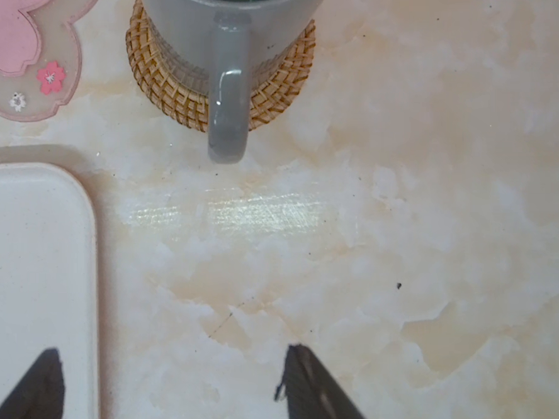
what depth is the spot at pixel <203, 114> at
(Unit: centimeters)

22.8

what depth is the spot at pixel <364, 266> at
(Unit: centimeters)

25.1

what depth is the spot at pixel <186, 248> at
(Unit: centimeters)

23.2

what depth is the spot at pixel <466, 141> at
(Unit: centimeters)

26.2

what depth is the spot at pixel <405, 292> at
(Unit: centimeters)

25.5

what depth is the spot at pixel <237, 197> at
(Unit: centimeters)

23.7

